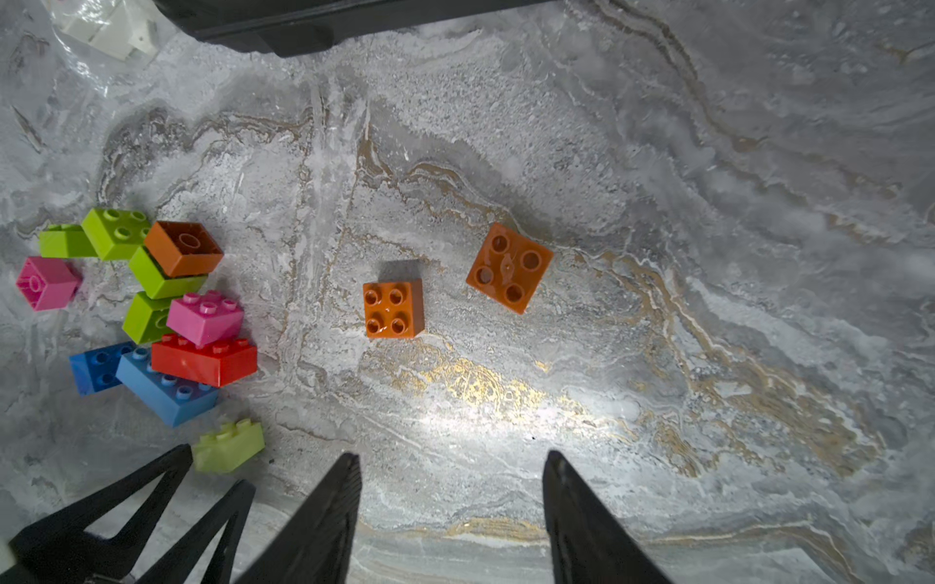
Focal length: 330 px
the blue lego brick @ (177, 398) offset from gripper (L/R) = left by 0.200 metres
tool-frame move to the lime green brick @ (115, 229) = left by 0.248 metres, then up by 0.016 metres, then forward by 0.165 metres
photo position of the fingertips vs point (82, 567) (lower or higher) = higher
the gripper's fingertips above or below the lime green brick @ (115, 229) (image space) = below
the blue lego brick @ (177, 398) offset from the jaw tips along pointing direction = 0.113 metres
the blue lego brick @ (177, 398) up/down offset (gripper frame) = down by 0.085 metres
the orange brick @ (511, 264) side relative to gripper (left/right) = right
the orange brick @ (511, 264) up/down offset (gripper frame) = up by 0.027 metres
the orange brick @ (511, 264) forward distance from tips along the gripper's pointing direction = 0.081 metres
